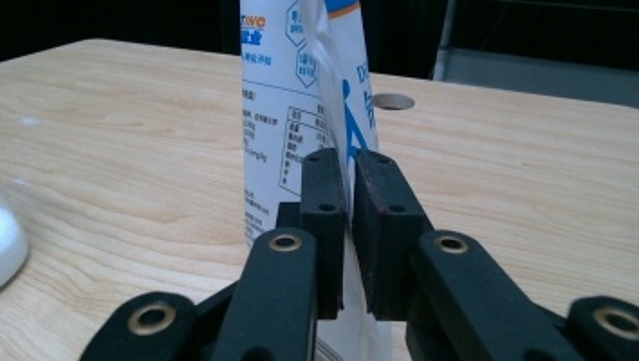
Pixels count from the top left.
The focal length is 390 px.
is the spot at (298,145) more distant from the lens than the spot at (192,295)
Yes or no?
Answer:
no
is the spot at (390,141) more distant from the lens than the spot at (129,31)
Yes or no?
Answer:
no
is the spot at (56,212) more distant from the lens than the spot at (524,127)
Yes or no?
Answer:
no
